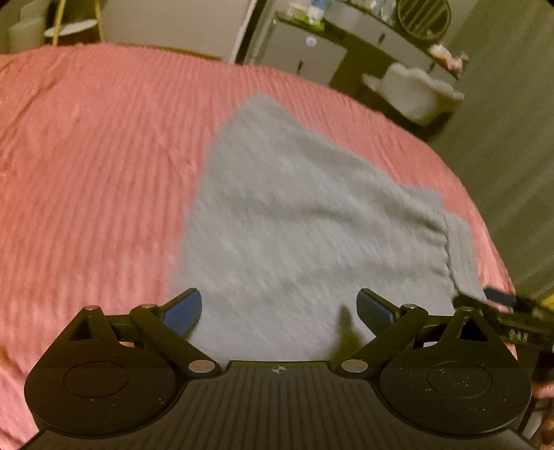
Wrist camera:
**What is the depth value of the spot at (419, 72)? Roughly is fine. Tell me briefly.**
Depth: 0.98 meters.

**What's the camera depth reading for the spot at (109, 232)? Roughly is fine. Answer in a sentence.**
The depth is 0.19 meters.

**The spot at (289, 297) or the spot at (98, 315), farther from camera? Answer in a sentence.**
That would be the spot at (289, 297).

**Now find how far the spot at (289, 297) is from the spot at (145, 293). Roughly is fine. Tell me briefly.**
Best guess: 0.11 meters.

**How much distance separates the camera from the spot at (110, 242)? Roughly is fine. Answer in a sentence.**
It's roughly 0.19 meters from the lens.

